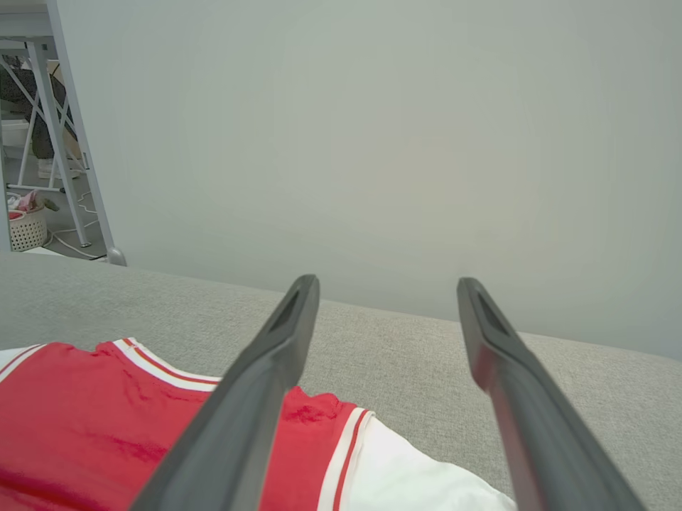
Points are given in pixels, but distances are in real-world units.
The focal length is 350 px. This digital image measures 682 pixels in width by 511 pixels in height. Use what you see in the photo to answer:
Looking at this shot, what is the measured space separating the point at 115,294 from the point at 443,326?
1.286 feet

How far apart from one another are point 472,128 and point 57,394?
53.5 cm

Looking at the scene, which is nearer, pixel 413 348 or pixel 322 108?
pixel 413 348

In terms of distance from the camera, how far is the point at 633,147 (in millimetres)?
422

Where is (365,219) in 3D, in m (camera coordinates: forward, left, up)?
(0.593, -0.043, 0.061)

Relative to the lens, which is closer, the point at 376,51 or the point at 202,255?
the point at 376,51

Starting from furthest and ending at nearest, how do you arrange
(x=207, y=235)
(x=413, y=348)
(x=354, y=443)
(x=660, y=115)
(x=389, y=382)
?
(x=207, y=235), (x=660, y=115), (x=413, y=348), (x=389, y=382), (x=354, y=443)

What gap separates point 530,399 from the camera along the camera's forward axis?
6.5cm

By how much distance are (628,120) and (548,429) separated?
0.532m

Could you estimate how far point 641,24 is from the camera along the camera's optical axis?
369mm

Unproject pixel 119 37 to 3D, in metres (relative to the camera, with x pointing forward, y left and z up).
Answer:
(0.610, 0.375, 0.370)

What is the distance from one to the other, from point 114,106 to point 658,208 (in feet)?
3.008

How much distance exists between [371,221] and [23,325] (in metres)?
0.450

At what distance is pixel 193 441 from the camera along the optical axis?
0.205 feet

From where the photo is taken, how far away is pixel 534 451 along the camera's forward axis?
0.189ft

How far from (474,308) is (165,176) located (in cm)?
72.9

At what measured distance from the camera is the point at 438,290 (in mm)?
599

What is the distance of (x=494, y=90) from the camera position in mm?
453

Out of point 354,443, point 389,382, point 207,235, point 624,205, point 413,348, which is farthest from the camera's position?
point 207,235

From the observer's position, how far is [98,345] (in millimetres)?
328

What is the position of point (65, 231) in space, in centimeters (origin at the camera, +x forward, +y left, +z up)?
(151.6, 113.2, 10.1)

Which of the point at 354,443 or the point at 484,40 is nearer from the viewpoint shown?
the point at 354,443

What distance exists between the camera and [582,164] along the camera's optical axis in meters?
0.451
